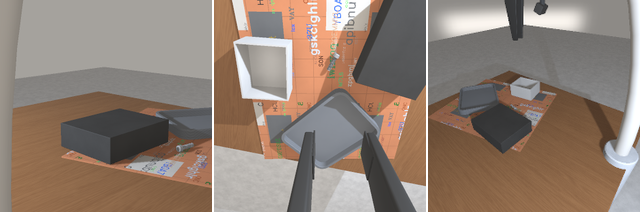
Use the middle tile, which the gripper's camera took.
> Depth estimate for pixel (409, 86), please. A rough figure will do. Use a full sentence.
Relative to the camera, pixel (409, 86) sits at a depth of 33 cm.
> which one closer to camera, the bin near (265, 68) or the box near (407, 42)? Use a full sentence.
Between the bin near (265, 68) and the box near (407, 42), the lens is nearest to the box.
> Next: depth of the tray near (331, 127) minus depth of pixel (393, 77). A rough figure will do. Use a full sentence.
With pixel (393, 77) set to zero depth, the tray near (331, 127) sits at 12 cm.
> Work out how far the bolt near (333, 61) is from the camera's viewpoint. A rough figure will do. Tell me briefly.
The depth of the bolt near (333, 61) is 34 cm.
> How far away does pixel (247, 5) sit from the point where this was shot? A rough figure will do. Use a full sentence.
In this image, the depth of pixel (247, 5) is roughly 29 cm.
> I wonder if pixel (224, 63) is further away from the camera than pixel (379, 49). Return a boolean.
true
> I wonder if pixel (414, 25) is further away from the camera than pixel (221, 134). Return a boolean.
false
